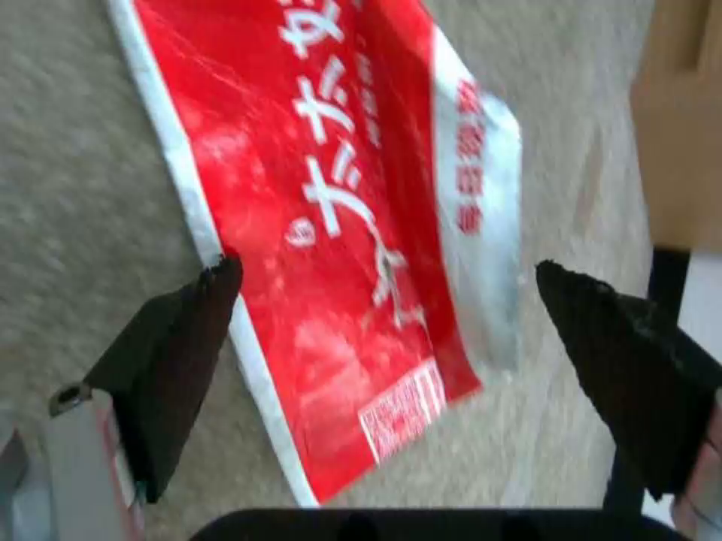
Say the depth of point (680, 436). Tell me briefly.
7.3 centimetres from the camera.
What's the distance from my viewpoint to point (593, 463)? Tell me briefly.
Approximately 51.9 centimetres.
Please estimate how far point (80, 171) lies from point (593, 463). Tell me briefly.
62.6 centimetres
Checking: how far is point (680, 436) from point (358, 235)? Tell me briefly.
Approximately 10.7 centimetres.
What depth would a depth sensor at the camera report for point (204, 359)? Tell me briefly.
Depth: 9.7 centimetres.
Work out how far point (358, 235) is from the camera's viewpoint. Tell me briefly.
15.1 centimetres from the camera.
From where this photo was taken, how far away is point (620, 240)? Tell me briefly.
I'd estimate 47.8 centimetres.
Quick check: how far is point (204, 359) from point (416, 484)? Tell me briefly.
Around 15.9 centimetres.
